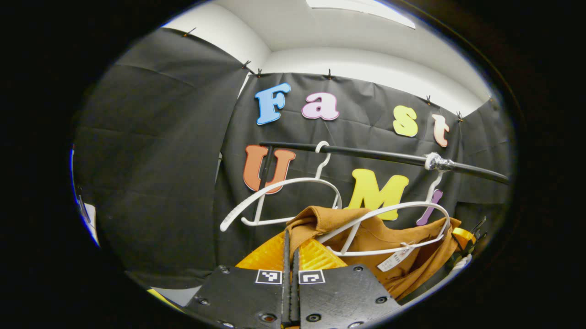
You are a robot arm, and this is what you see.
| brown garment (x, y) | <389, 246> |
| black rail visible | YES |
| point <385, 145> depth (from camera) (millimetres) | 661 |
